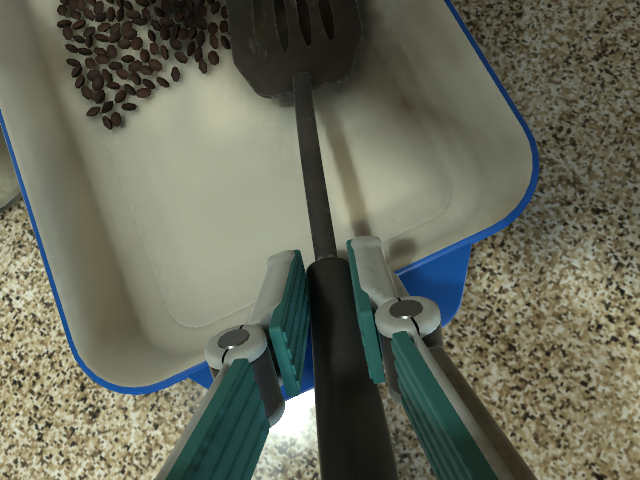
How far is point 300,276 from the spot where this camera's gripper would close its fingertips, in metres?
0.013

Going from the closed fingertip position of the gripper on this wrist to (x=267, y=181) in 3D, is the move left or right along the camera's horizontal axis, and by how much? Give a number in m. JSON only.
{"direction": "left", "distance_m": 0.033}

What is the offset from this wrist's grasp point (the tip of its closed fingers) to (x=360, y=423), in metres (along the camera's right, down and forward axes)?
(0.010, 0.041, -0.017)

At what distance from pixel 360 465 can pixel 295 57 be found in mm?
205

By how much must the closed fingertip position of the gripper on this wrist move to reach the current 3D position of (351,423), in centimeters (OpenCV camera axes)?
(0.7, 4.1, -1.7)

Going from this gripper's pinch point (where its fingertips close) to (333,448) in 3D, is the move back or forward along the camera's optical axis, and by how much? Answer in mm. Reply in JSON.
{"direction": "back", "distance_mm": 19}

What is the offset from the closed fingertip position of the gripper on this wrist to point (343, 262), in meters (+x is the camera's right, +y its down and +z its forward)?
(0.006, -0.010, 0.012)

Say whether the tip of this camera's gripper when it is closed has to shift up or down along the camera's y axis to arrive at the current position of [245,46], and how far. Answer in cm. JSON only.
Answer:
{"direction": "up", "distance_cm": 12.8}

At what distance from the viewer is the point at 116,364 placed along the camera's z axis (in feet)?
0.703

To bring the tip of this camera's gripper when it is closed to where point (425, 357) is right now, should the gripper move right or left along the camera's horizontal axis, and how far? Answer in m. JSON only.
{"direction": "right", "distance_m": 0.020}

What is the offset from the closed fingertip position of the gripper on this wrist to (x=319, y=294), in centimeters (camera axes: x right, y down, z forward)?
(-0.3, 0.2, 0.6)

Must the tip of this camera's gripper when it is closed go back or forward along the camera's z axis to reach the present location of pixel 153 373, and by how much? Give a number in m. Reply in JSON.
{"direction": "forward", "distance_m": 0.042}

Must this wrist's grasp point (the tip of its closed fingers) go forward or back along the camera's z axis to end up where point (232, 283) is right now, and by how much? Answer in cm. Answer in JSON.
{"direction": "forward", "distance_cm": 8.6}

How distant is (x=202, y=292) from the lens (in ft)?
0.849

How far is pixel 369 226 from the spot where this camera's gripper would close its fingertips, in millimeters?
90

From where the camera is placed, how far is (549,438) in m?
0.229

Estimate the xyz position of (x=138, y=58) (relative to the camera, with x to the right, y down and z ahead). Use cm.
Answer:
(-11.2, -11.2, 29.3)

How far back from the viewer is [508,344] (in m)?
0.239
